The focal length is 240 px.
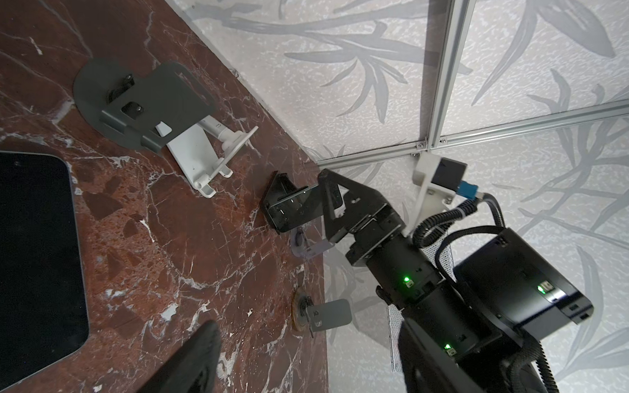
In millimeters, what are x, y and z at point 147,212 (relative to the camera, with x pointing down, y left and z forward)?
(16, 185, 258)

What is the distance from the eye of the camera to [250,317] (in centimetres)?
40.4

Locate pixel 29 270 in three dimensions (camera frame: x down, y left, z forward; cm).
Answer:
(5.0, 20.8, 16.8)

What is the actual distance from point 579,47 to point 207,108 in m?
0.70

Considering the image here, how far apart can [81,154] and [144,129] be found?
5.4cm

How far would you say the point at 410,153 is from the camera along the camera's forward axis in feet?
2.64

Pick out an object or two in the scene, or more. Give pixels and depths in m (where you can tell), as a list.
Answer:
- wood-based stand (323, 312): 0.536 m
- clear stand (306, 243)
- empty dark grey stand (147, 103): 0.210 m

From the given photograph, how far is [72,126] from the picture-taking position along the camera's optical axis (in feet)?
0.68

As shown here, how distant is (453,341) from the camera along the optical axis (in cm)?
20.4

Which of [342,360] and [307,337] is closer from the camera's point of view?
[307,337]

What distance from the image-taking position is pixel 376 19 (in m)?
0.41

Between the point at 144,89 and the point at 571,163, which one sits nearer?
the point at 144,89

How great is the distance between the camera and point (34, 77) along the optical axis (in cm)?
18.7

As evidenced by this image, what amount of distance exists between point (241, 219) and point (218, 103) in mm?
185

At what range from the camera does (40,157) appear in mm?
179

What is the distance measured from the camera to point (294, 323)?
0.54 metres

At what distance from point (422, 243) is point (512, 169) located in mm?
689
